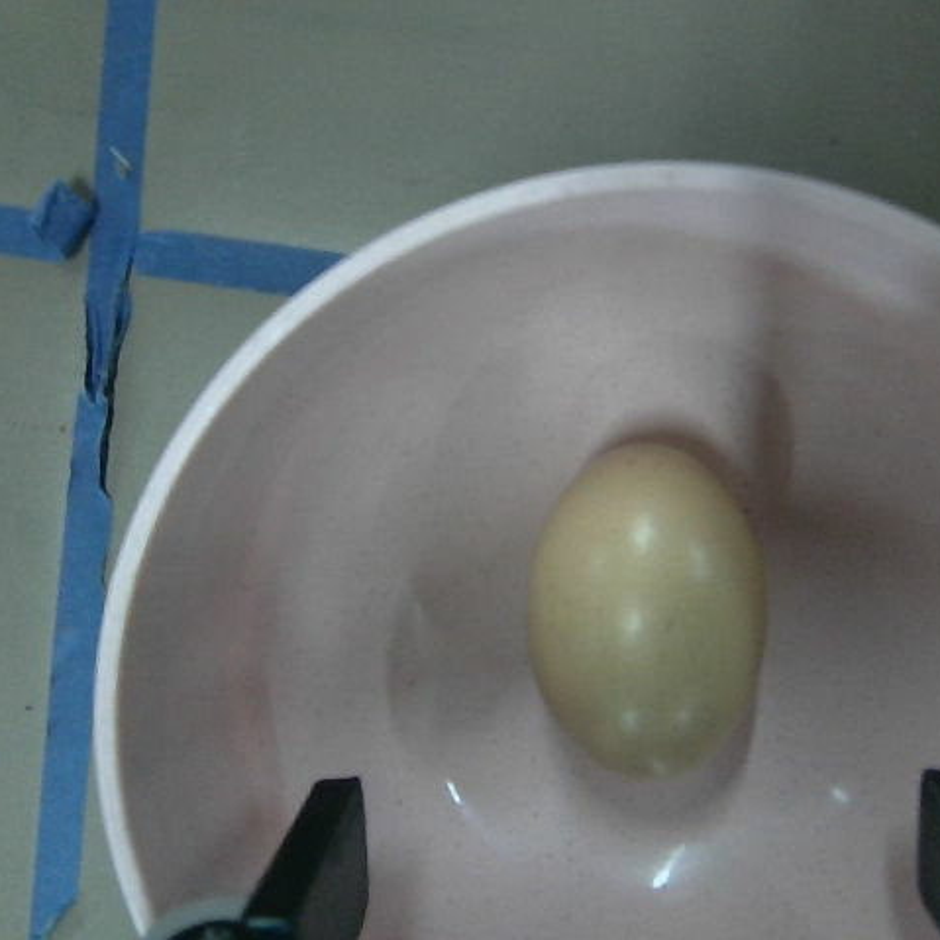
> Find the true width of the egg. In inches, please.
1.6 inches.
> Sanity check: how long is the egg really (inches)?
2.3 inches.
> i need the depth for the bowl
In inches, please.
5.0 inches.
